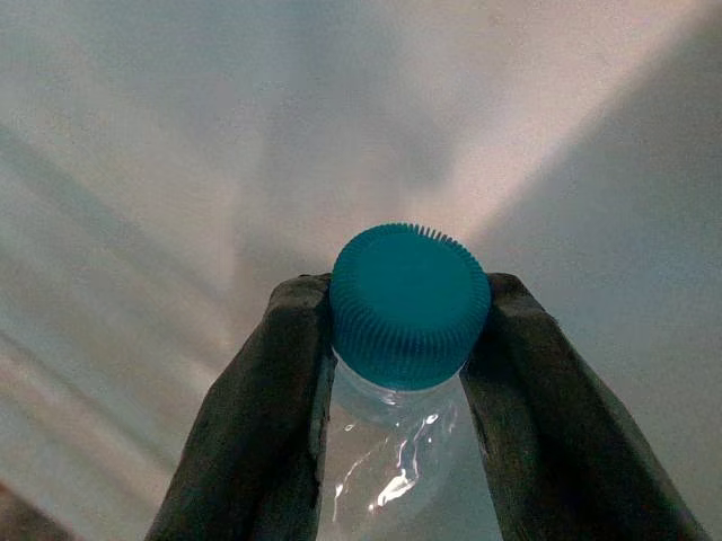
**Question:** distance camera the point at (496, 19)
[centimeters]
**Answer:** About 13.4 centimeters

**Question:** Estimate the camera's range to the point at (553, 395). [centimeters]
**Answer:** About 6.3 centimeters

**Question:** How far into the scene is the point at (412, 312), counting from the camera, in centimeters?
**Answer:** About 7.7 centimeters

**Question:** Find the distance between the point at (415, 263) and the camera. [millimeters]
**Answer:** About 83 millimeters

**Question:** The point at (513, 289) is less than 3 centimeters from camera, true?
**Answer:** No

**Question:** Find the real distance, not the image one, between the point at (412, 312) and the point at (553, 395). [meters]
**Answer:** About 0.025 meters

